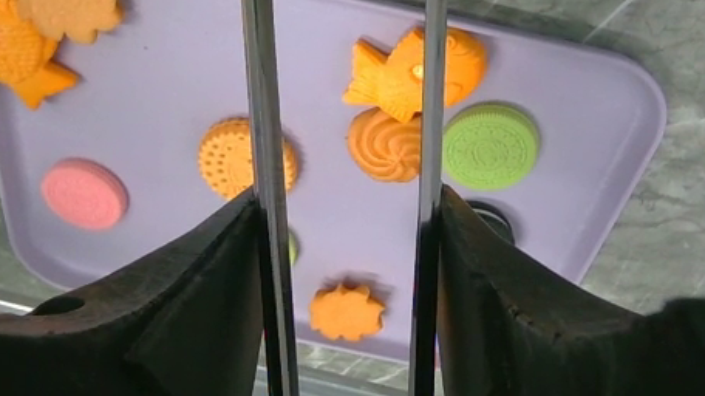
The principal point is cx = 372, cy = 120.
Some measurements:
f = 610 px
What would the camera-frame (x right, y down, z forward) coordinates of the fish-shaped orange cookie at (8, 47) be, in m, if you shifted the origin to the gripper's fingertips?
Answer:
(-0.152, -0.050, 0.112)
